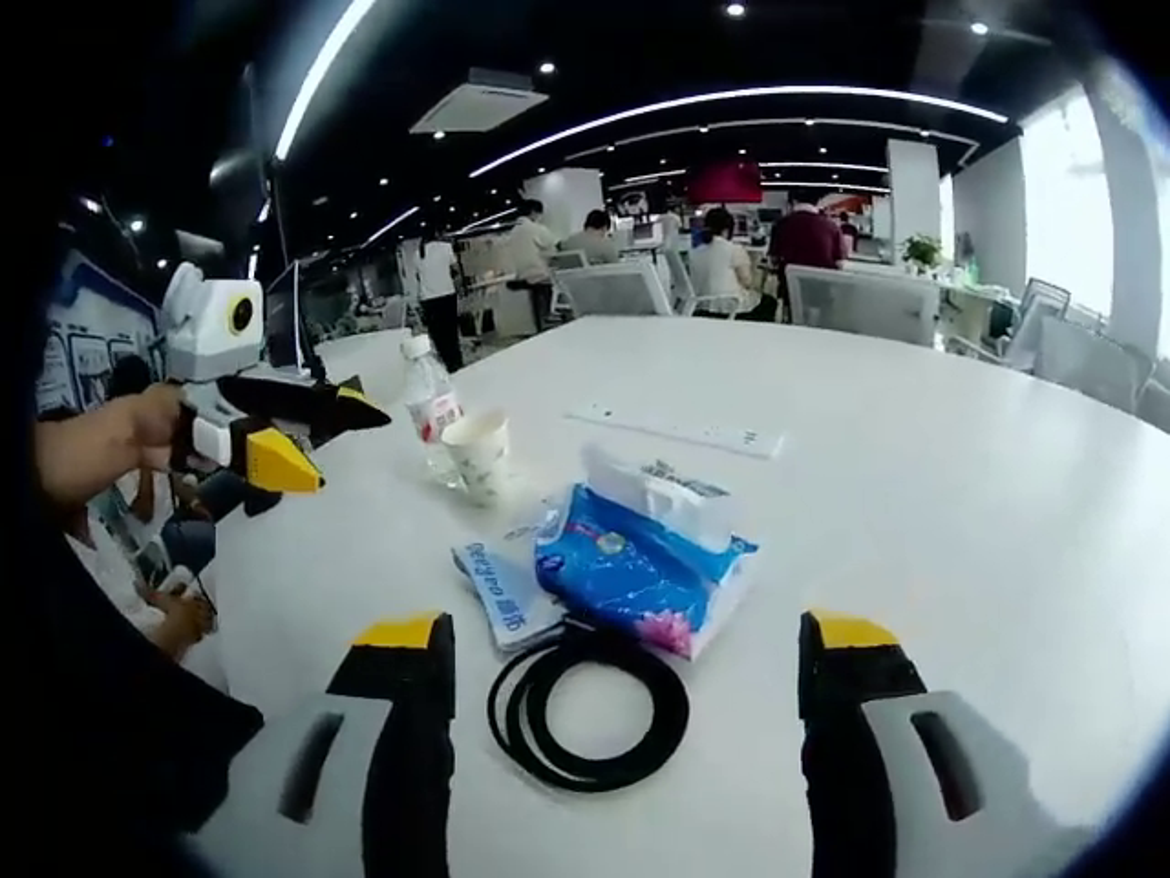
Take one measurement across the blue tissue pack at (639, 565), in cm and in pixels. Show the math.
True size ≈ 7.2 cm
Edges: (617, 626), (657, 519)
Size in pixels = √((657 - 617)² + (626 - 519)²) = 114 px
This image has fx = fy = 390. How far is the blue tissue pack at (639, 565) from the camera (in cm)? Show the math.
Distance = focal length × true size / size in pixels = 390 × 7.2 / 114 = 24.6 cm
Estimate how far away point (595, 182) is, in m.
4.794
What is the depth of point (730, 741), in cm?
16.7
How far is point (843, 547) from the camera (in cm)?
27.9
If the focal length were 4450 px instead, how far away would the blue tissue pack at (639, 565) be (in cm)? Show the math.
Distance = focal length × true size / size in pixels = 4450 × 7.2 / 114 = 281.1 cm
